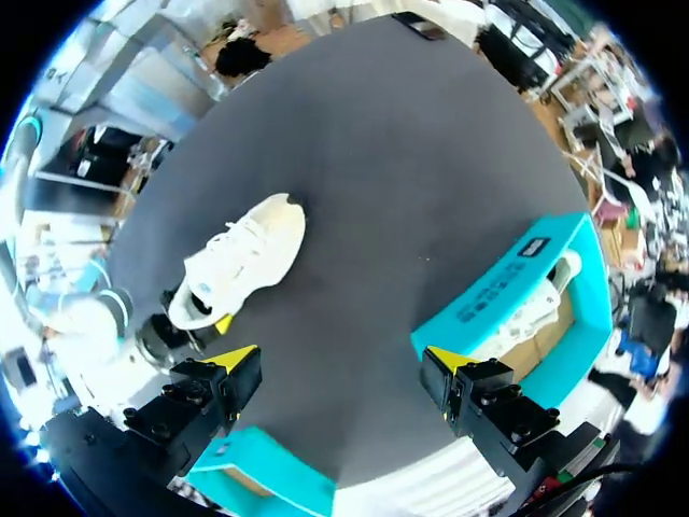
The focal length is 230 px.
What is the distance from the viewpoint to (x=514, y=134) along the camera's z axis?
32.6cm

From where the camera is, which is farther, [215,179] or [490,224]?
[215,179]

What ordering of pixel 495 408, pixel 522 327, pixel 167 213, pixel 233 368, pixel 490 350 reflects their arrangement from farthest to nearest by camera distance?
pixel 167 213 → pixel 490 350 → pixel 522 327 → pixel 233 368 → pixel 495 408

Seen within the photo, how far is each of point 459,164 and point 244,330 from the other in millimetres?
504

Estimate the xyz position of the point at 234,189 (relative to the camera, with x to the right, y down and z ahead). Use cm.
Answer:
(-20.6, -14.2, 38.1)

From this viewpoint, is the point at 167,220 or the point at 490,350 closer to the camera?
the point at 490,350

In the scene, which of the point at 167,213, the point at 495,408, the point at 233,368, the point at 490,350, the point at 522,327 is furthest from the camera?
the point at 167,213

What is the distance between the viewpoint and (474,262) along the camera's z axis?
35.2 centimetres

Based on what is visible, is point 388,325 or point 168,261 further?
point 168,261

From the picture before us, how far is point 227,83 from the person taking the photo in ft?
2.594

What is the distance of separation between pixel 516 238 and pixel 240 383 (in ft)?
1.534

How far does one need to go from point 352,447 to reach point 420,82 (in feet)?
2.641

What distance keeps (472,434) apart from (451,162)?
16.12 inches

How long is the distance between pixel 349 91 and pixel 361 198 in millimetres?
233

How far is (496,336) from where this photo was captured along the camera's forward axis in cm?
26.7

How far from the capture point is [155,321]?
27.2 cm

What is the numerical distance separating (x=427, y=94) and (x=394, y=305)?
419 mm

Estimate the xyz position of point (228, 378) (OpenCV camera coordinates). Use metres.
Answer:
(-0.046, 0.046, 0.075)

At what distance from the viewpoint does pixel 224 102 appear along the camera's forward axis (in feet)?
1.227

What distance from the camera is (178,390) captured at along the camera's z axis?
0.186 feet

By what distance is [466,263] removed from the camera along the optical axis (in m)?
0.354

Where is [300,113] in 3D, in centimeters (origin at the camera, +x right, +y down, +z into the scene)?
(-8.0, -28.8, 36.3)

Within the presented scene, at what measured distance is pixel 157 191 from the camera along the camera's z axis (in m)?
0.399
